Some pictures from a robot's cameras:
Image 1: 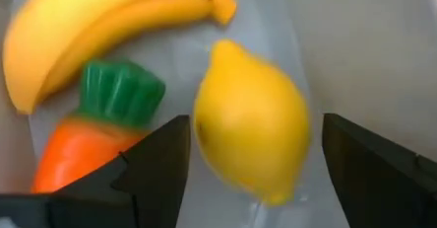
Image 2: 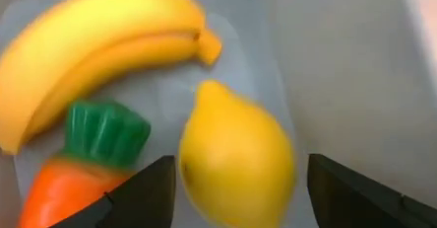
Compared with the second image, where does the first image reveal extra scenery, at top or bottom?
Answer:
Bottom.
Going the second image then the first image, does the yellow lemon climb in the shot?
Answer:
Yes.
